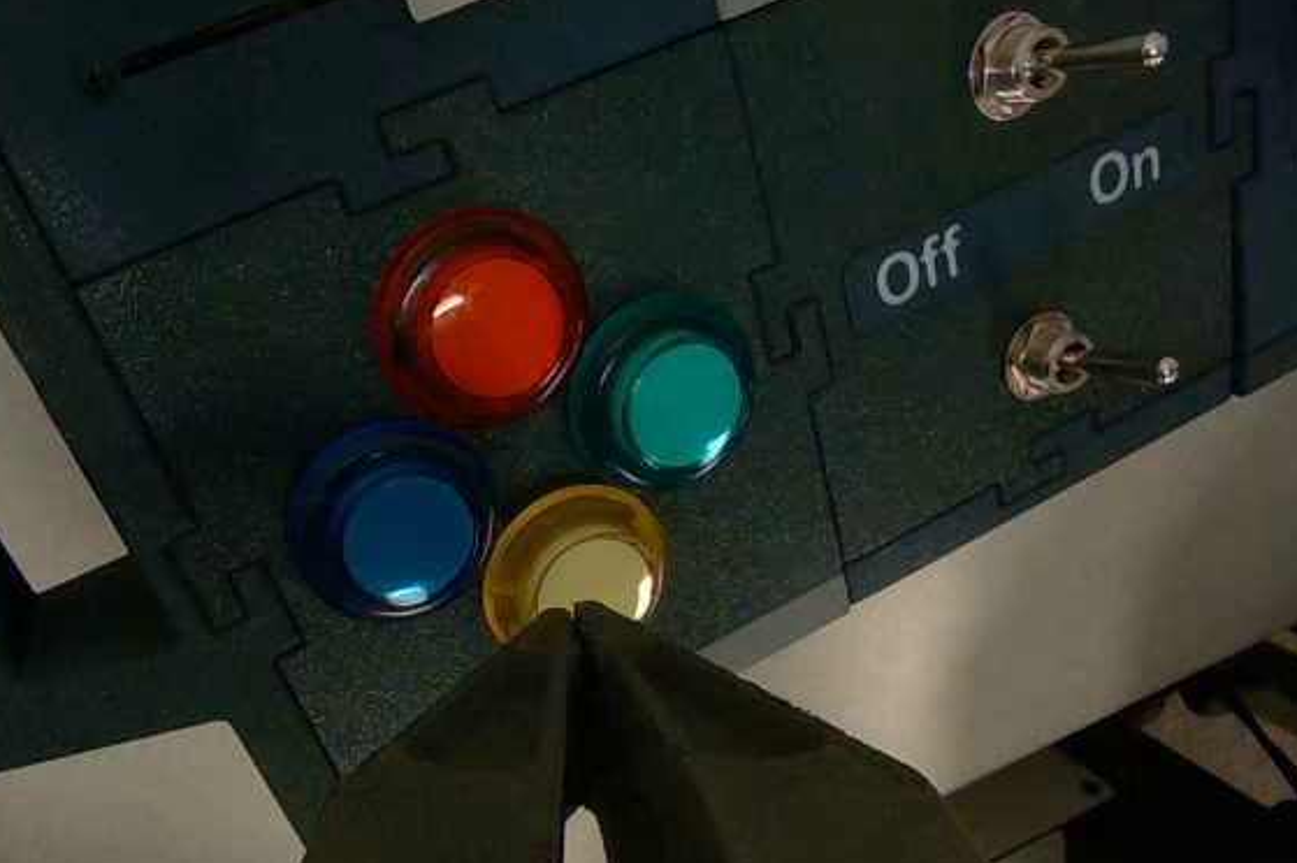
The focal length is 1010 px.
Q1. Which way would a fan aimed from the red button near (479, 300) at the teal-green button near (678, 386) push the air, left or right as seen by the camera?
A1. right

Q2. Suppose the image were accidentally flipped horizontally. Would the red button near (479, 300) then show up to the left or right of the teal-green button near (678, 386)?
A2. right

